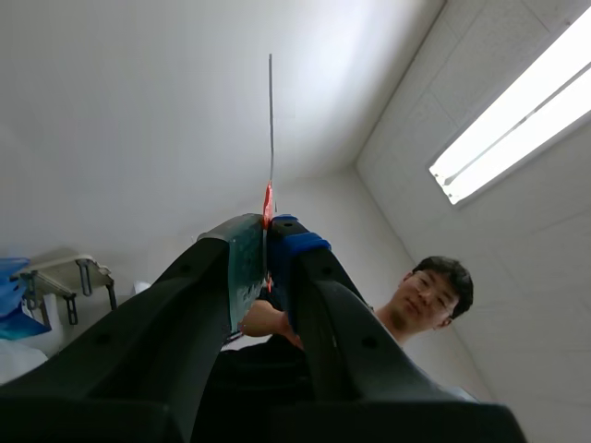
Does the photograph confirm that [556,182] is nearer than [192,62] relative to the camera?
No

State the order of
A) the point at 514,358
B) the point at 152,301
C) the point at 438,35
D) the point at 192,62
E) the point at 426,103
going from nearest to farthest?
the point at 152,301 < the point at 192,62 < the point at 438,35 < the point at 426,103 < the point at 514,358

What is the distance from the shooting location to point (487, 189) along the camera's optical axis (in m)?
1.744

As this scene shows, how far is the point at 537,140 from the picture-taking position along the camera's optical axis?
4.597 feet

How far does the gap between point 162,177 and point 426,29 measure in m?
1.407

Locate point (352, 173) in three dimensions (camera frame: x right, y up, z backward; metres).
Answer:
(0.400, 0.364, -2.833)

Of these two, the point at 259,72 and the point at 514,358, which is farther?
the point at 514,358

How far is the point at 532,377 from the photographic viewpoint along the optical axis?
2.044 meters

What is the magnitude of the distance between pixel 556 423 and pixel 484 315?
27.08 inches

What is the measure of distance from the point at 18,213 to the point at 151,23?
3.338ft

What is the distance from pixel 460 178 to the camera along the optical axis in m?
1.867

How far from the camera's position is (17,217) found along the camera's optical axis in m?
1.483

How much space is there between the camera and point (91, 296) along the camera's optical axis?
7.756 ft

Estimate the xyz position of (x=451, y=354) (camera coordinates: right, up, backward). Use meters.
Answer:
(1.040, -0.940, -2.486)

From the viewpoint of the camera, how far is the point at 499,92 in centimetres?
145.5

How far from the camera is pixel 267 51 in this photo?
4.298 feet

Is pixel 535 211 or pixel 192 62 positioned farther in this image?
pixel 535 211

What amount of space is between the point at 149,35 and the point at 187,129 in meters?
0.494

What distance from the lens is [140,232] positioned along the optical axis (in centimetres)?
215.2

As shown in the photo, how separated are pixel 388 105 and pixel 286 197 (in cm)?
99.3

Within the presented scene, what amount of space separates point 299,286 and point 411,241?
2611 mm

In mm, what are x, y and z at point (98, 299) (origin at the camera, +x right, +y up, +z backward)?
(-1343, -530, -2368)

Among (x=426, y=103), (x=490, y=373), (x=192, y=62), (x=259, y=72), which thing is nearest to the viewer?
(x=192, y=62)
